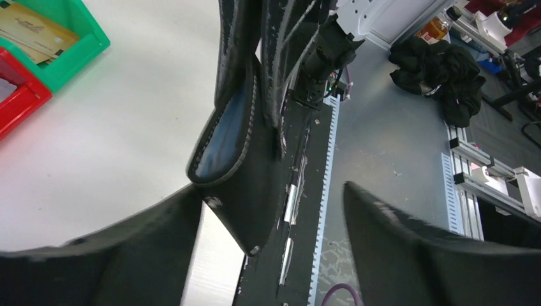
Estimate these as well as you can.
Robot, how far are your fingertips from the card holder at <235, 175>? In cm, please. 4.6
Robot, how far are your fingertips from the red bin at <30, 95>? In cm, please. 37.1
Robot, how far are your fingertips from the green bin at <66, 12>? In cm, please. 44.3
